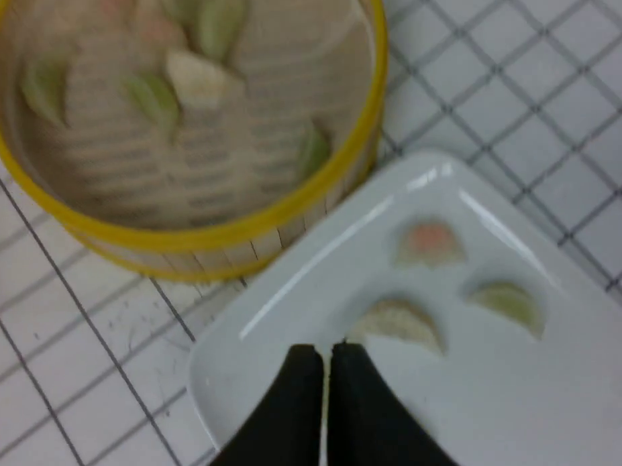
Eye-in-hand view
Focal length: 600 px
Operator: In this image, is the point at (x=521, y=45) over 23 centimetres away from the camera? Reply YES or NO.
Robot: YES.
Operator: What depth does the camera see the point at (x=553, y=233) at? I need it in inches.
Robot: 16.2 inches.
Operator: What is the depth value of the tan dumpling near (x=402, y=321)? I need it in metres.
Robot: 0.378 metres.
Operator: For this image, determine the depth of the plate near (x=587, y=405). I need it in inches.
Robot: 14.6 inches.
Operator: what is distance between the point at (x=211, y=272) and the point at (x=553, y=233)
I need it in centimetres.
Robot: 23.0 centimetres.
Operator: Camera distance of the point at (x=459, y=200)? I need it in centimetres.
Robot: 41.5 centimetres.
